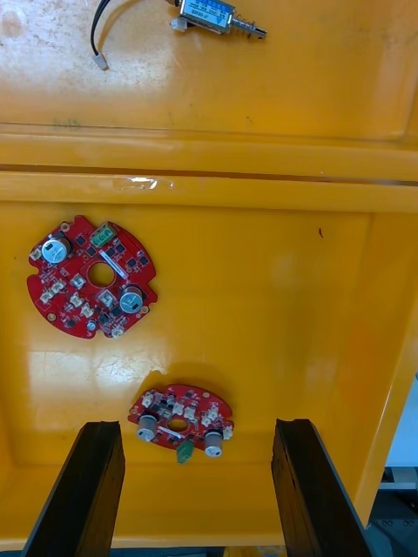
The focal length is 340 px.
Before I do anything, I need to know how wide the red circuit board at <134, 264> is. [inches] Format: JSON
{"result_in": 3.6}
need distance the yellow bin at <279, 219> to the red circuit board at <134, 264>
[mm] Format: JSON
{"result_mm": 113}
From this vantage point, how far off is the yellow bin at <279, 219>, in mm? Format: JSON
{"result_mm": 254}
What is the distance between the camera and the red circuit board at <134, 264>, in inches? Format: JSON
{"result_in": 10.1}
